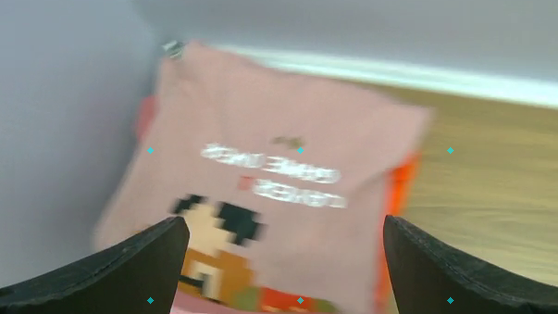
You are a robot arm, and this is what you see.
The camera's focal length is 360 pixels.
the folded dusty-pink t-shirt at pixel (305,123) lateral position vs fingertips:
Right: 1.3 centimetres.
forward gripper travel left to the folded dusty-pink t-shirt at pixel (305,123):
16.4 centimetres.
